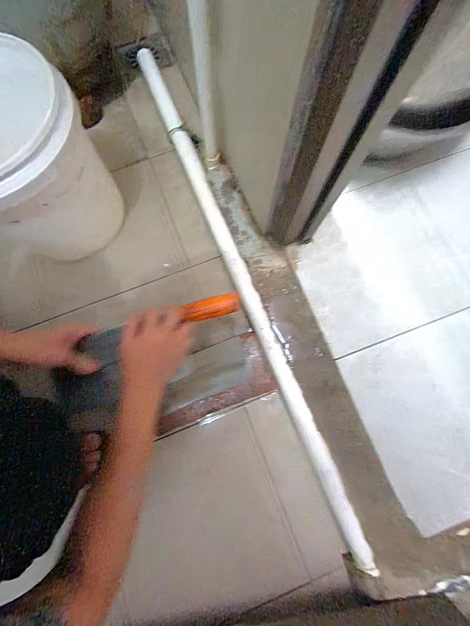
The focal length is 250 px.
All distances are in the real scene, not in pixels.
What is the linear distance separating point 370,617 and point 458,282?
56.8 centimetres

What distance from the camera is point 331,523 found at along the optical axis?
1.423 ft

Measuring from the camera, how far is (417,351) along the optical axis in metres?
0.47

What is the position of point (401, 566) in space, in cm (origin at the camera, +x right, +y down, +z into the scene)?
(25.9, 39.5, 40.4)

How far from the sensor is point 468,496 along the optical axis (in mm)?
427

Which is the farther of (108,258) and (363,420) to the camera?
(108,258)

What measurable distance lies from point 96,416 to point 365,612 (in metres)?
0.48

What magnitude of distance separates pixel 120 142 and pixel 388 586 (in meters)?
0.99

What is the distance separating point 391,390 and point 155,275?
50.9cm

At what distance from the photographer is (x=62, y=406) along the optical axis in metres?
0.32

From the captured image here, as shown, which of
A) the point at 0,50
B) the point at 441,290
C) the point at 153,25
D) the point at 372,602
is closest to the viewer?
the point at 0,50

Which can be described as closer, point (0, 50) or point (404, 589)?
point (0, 50)

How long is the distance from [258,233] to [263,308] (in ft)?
0.51

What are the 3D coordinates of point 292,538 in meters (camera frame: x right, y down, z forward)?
(0.101, 0.400, 0.454)

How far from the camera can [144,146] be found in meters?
0.58

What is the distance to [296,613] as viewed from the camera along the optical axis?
0.39 m

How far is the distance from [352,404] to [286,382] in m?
0.12

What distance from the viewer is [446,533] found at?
1.365ft

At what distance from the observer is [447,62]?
337 mm

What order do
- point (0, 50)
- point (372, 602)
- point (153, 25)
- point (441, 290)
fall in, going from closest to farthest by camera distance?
point (0, 50) < point (372, 602) < point (441, 290) < point (153, 25)

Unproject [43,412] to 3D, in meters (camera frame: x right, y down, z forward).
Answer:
(-0.237, 0.123, 0.306)

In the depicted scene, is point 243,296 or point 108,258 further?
point 108,258

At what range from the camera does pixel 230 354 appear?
407 millimetres
